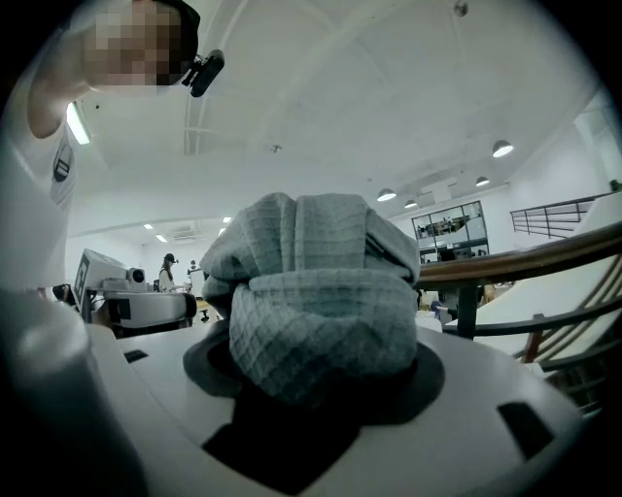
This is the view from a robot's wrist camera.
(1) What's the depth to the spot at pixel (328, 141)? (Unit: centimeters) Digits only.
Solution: 276.1
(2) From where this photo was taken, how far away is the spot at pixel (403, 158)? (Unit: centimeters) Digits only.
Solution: 345.9
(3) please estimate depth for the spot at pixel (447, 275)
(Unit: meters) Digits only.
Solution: 0.330
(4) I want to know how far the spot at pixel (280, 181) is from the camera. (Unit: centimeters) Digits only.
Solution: 317.3
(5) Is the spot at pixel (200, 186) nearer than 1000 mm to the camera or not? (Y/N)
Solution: N
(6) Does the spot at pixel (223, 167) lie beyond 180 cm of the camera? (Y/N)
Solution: Y
